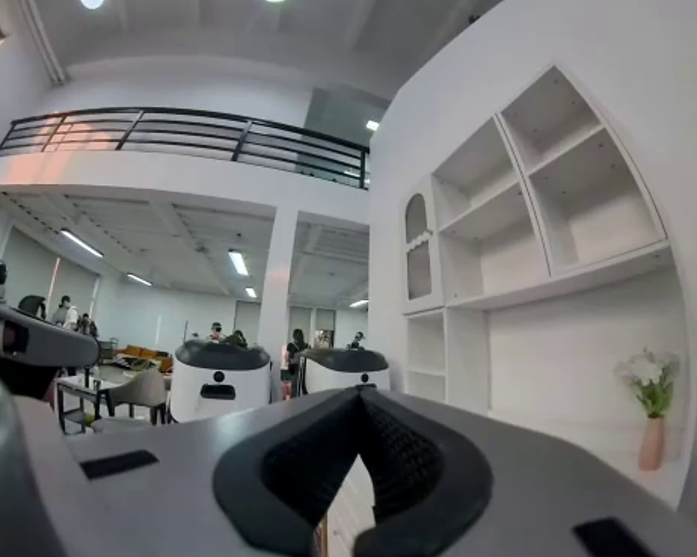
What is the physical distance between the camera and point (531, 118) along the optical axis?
582mm

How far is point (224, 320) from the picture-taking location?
5883 millimetres

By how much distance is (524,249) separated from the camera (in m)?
0.741

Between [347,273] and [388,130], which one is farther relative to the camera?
[347,273]

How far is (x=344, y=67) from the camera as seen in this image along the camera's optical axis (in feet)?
9.562

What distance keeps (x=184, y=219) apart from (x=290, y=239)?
2.098m

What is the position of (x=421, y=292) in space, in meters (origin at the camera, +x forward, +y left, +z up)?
(0.965, -0.320, -0.060)

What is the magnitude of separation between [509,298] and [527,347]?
0.795 ft

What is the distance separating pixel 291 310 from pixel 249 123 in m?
4.332

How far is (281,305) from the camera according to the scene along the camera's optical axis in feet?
6.394

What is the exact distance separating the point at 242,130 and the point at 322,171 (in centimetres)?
117.3

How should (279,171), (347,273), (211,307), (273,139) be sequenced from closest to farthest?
(279,171) < (273,139) < (347,273) < (211,307)

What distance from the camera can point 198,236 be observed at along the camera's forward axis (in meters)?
3.400

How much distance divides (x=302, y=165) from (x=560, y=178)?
269.1cm

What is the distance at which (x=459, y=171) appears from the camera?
0.946 m

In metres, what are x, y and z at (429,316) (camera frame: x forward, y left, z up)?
(0.967, -0.358, -0.169)

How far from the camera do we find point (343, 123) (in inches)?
147.73

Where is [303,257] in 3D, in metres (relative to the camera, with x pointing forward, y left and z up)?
(3.806, 0.753, 0.357)

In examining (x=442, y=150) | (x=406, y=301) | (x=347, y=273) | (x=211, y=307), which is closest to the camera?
(x=406, y=301)

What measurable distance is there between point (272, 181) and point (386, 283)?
1578 mm

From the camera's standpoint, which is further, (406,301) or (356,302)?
(356,302)

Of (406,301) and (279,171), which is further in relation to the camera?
(279,171)

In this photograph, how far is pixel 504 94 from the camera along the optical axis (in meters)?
0.815
